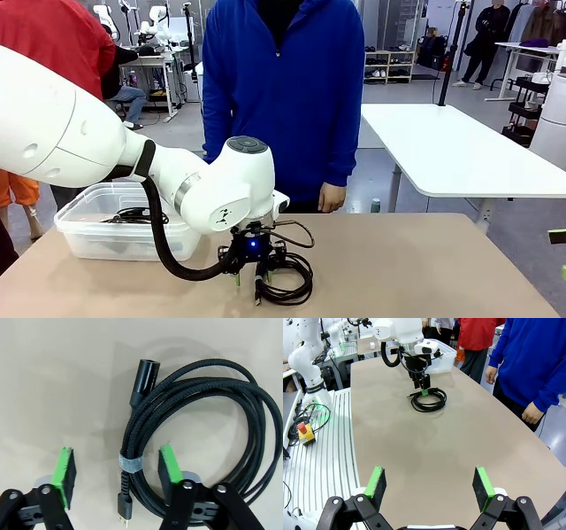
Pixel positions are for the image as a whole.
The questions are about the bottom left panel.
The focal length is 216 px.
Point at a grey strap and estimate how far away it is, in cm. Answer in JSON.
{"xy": [131, 463], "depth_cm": 14.3}
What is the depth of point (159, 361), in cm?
15.0
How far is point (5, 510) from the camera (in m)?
0.083
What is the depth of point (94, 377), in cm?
15.1
